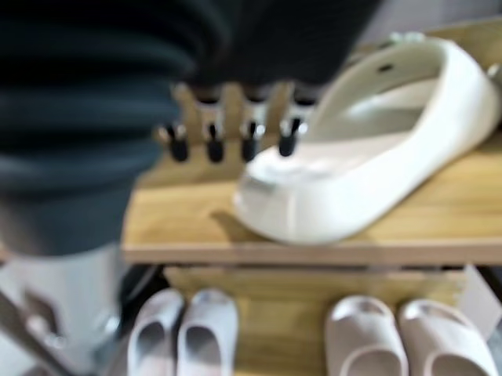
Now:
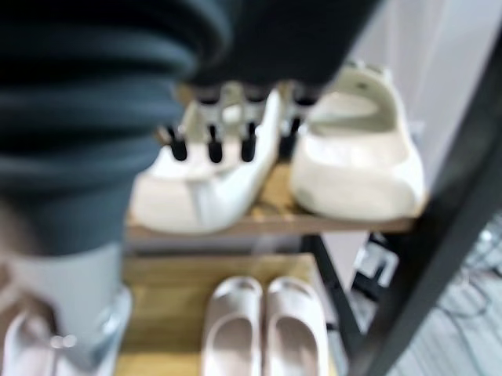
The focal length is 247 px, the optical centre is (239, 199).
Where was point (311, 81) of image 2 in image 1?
on the gripper
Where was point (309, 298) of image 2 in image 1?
[467, 328]
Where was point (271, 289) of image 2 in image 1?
[407, 314]
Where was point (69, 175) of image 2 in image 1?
on the gripper
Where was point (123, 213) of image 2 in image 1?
on the gripper
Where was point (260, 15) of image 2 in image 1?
on the gripper
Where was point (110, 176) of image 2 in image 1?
on the gripper
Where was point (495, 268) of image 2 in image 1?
out of view
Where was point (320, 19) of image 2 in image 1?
on the gripper
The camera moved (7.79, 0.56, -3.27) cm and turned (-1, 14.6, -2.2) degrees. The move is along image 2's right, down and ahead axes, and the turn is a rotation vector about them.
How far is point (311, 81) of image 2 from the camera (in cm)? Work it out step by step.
In image 1: it moves with the camera, so can't triangulate
Depth by eye ≈ 9.7 cm
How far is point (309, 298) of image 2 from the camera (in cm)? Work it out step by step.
In image 1: (467, 328)
Lens distortion: small
With the camera's turn undone = (467, 328) rotated by (1, -14.6, 2.2) degrees = (366, 308)
Disparity in x = 366 - 309 = 57 px
Pixels from centre = 366 - 239 = 127 px
Depth = (focal length × move right - pixels from centre × move ahead) / disparity = (247 × 7.79 - 127 × (-3.27)) / 57 = (1924.13 - (-415.29)) / 57 = 2339.42 / 57 = 41.0 cm
